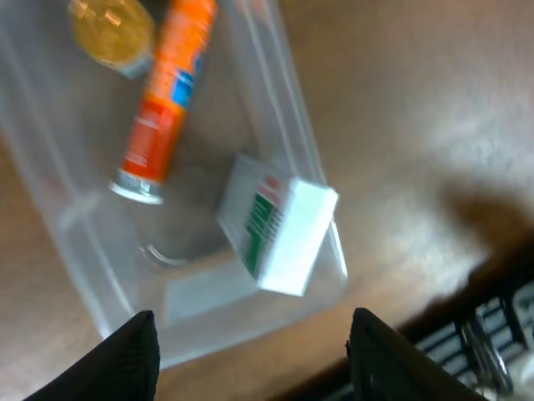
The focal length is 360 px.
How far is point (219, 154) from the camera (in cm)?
27.2
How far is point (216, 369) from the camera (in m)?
0.31
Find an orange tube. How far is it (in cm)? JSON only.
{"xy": [165, 100], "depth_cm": 22.7}
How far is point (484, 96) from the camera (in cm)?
29.7
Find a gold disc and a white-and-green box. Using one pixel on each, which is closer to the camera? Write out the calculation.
Gold disc: at (111, 26), depth ≈ 19.3 cm
White-and-green box: at (276, 223), depth ≈ 16.0 cm
Comparison: 16.0 < 19.3
Closer: white-and-green box
